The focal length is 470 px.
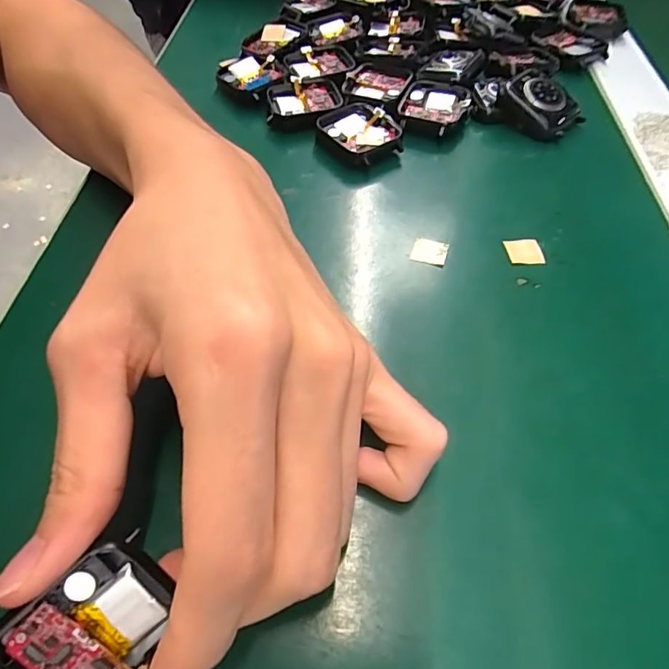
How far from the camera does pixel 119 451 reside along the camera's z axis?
4.77 inches

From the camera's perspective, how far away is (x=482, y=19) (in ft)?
1.048

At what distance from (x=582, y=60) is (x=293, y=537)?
13.70 inches

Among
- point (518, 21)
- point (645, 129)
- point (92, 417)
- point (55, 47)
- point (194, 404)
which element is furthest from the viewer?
point (518, 21)

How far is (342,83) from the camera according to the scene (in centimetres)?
29.6

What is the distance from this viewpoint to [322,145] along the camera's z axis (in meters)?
0.266

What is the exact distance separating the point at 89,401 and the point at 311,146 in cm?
20.7

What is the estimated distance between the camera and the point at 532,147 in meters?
0.276

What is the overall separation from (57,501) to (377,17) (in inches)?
14.42

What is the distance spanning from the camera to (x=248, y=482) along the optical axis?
9.9 centimetres

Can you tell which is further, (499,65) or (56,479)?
(499,65)

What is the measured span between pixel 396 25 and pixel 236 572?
383 millimetres

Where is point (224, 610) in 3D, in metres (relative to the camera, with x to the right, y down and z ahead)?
(-0.024, 0.059, 0.100)

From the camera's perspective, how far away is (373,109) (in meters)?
0.273

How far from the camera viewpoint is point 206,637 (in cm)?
10.2

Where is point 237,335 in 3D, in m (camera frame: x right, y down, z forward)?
(-0.021, 0.000, 0.100)

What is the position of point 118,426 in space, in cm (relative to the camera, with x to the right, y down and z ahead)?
(-5.8, 2.5, 12.3)

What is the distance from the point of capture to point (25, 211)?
1.370 meters

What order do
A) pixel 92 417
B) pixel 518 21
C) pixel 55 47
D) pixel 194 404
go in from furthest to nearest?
pixel 518 21 > pixel 55 47 > pixel 92 417 > pixel 194 404

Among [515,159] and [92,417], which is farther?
[515,159]

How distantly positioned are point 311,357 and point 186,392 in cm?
3.1

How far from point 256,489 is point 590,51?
0.358m

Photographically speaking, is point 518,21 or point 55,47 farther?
point 518,21
